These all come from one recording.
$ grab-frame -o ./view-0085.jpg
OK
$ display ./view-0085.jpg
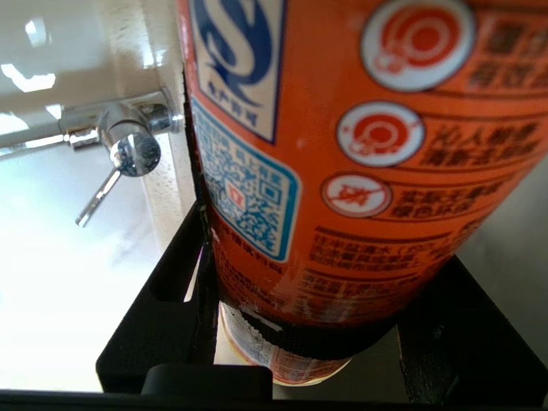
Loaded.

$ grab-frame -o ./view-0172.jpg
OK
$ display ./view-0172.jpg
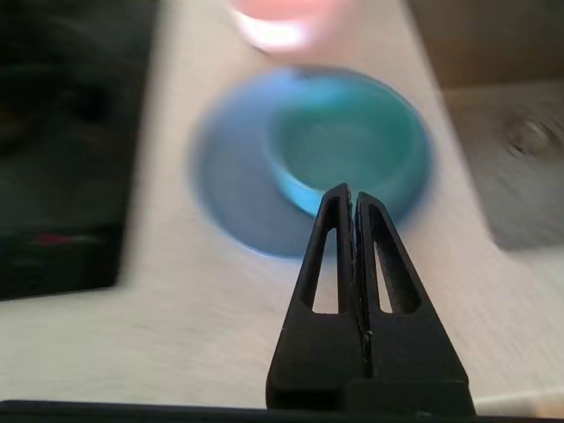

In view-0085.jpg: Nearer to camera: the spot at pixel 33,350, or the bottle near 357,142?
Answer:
the bottle near 357,142
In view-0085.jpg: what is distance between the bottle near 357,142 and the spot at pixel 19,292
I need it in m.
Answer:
approximately 0.599 m
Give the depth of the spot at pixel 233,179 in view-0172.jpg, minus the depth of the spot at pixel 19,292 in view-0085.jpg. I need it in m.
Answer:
-0.188 m
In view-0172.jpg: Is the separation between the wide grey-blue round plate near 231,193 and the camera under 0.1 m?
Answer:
no
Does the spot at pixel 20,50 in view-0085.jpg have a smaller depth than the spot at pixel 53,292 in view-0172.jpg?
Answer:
no
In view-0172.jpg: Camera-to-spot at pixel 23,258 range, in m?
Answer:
approximately 0.298 m
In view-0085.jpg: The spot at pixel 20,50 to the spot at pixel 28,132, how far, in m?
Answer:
approximately 0.084 m
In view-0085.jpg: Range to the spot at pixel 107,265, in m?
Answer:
approximately 0.560 m
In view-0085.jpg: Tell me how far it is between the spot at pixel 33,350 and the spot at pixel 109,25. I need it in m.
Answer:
approximately 0.503 m
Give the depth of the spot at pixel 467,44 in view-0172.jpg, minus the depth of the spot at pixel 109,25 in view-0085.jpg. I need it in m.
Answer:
0.206 m
